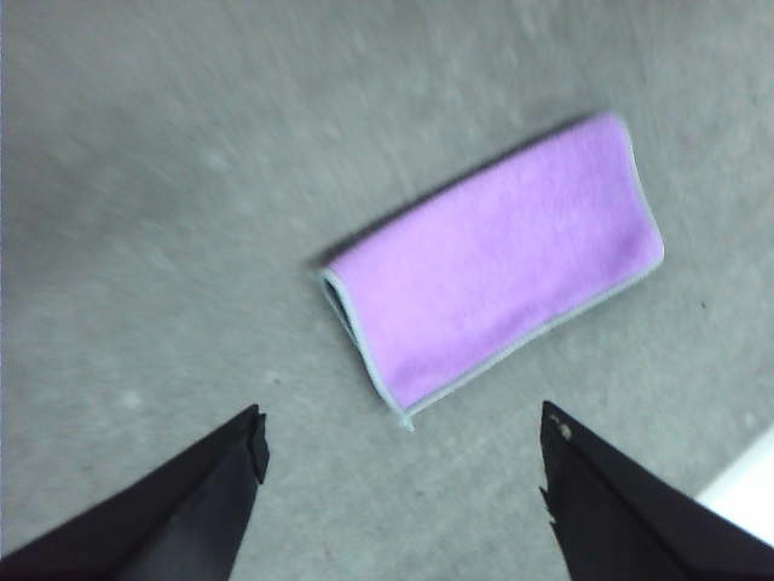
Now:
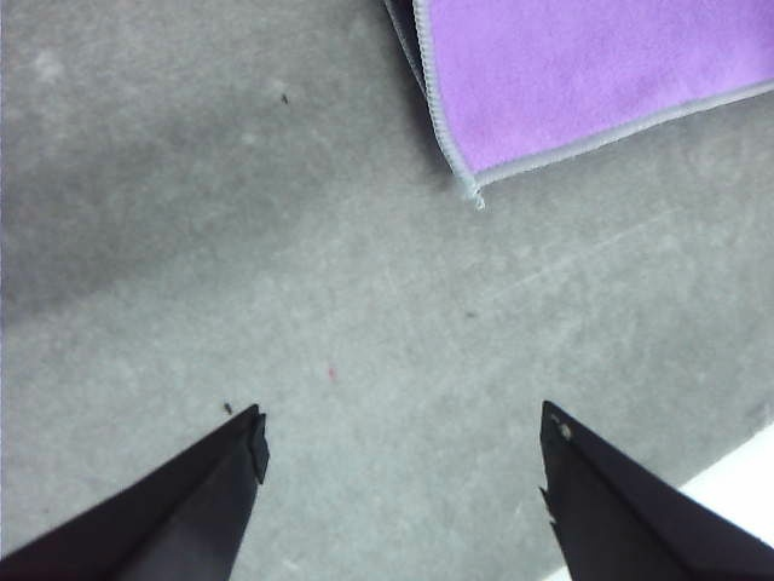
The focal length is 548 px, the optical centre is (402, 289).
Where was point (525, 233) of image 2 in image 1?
[450, 428]
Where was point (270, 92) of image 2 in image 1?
[267, 380]
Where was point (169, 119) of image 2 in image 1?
[207, 412]
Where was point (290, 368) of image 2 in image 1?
[299, 557]
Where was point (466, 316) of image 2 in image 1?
[416, 495]
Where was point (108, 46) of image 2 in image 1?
[166, 378]
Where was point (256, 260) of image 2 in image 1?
[269, 489]
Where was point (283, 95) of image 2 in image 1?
[276, 379]
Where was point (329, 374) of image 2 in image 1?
[326, 555]
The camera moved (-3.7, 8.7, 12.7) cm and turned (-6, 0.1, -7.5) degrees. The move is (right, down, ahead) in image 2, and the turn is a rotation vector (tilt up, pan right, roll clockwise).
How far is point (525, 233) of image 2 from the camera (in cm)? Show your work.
In image 1: (450, 428)
Lens distortion: small
Corrected for the turn = (450, 428) rotated by (6, -0.1, 7.5) degrees = (434, 373)
Shift in y = 373 - 233 = 140 px
Pixels from centre = 373 - 289 = 84 px
Depth = (focal length * move down - pixels from centre * move ahead) / shift = (548 * 8.7 - 84 * 12.7) / 140 = (4767.6 - 1066.8) / 140 = 3700.8 / 140 = 26.4 cm
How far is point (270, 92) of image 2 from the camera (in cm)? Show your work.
In image 1: (267, 380)
Lens distortion: small
Corrected for the turn = (267, 380) rotated by (6, -0.1, 7.5) degrees = (260, 304)
Shift in y = 304 - 92 = 212 px
Pixels from centre = 304 - 289 = 15 px
Depth = (focal length * move down - pixels from centre * move ahead) / shift = (548 * 8.7 - 15 * 12.7) / 212 = (4767.6 - 190.5) / 212 = 4577.1 / 212 = 21.6 cm
